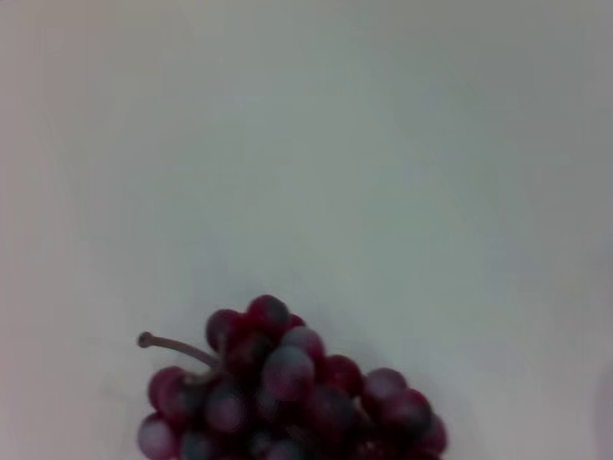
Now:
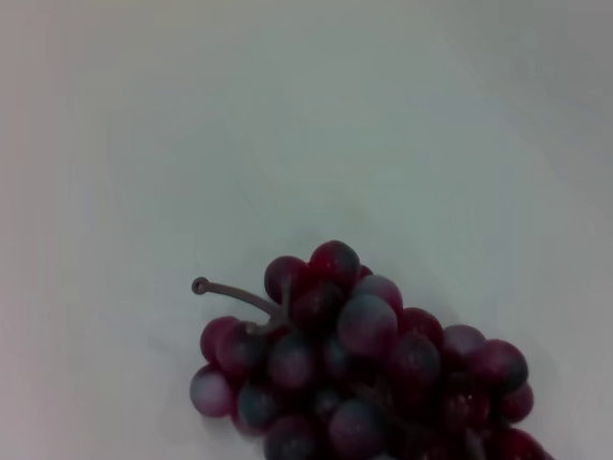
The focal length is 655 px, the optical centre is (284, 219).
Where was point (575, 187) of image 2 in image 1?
[488, 238]
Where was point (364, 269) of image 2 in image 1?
[295, 319]
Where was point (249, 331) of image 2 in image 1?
[187, 381]
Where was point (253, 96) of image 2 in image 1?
[199, 156]
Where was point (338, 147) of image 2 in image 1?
[277, 203]
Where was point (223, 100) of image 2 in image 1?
[171, 161]
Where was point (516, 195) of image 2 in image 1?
[435, 246]
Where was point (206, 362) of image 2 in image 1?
[152, 410]
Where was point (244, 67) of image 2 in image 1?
[190, 129]
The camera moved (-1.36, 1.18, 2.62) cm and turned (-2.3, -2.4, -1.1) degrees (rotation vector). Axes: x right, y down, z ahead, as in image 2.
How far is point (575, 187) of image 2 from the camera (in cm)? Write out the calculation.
Same point in image 1: (488, 238)
Lens distortion: small
Without the rotation = (488, 238) rotated by (2.3, 2.4, 1.1) degrees = (518, 216)
Shift in x = 518 − 575 = -57 px
Pixels from centre = 518 − 284 = 234 px
Depth = (focal length × move right − pixels from centre × move ahead) / shift = (655 × (-1.36) − 234 × 2.62) / (-57) = (-890.8 − 613.08) / (-57) = -1503.88 / (-57) = 26.4 cm
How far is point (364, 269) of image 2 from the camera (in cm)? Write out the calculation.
Same point in image 1: (295, 319)
Lens distortion: small
Without the rotation = (295, 319) rotated by (2.3, 2.4, 1.1) degrees = (321, 293)
Shift in x = 321 − 364 = -43 px
Pixels from centre = 321 − 284 = 37 px
Depth = (focal length × move right − pixels from centre × move ahead) / shift = (655 × (-1.36) − 37 × 2.62) / (-43) = (-890.8 − 96.94) / (-43) = -987.74 / (-43) = 23.0 cm
